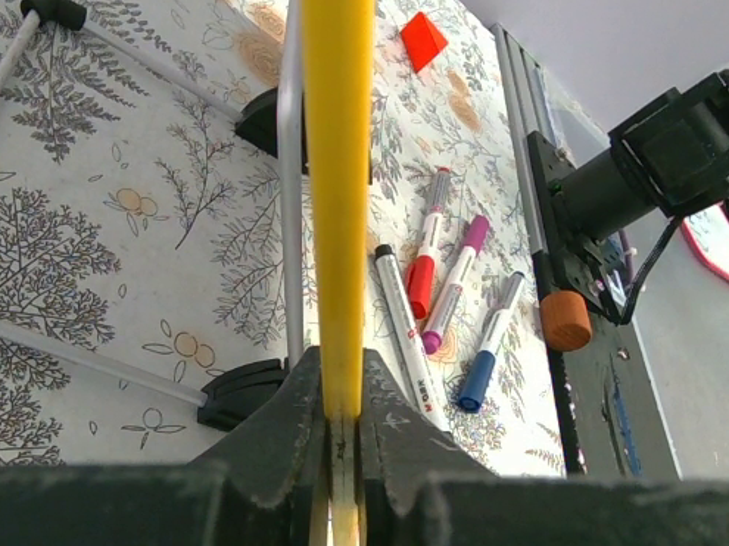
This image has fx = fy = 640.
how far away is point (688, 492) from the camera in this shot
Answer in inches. 1.3 inches.
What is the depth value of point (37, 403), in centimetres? 17.6 centimetres.
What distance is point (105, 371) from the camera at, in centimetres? 19.5 centimetres.
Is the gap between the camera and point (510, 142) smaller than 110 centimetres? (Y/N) Y.
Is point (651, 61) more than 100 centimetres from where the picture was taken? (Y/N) N.
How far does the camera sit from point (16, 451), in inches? 6.5 inches.
